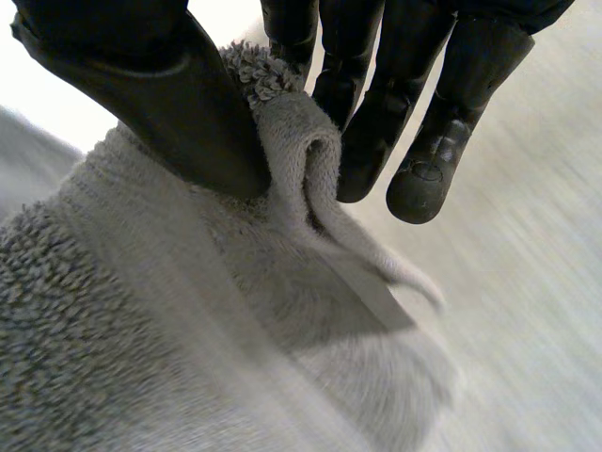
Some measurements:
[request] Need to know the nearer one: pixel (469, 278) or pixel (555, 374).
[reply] Looks like pixel (555, 374).
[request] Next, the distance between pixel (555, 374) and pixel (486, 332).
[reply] Somewhere around 86 mm.
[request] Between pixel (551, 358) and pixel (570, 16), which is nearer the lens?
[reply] Going with pixel (551, 358).
